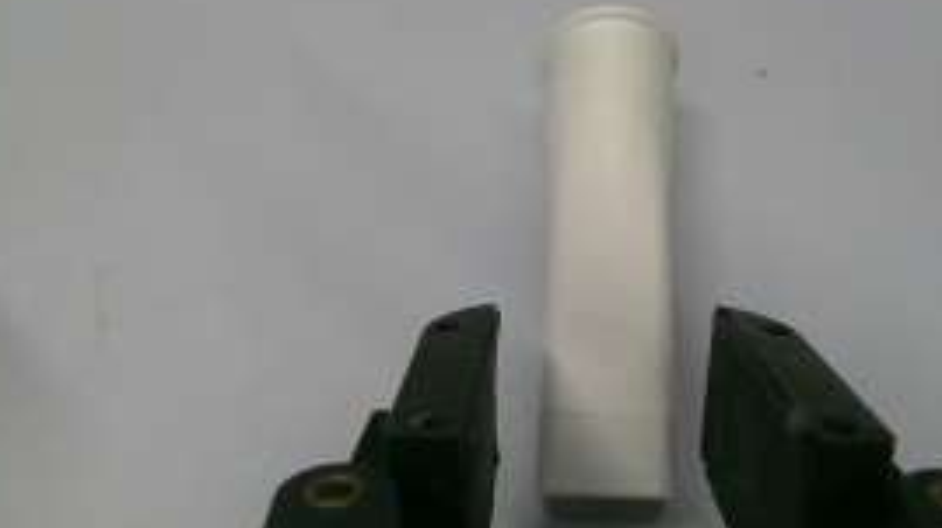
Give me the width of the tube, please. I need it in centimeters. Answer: 1.6 centimeters
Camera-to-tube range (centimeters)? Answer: 9.9 centimeters
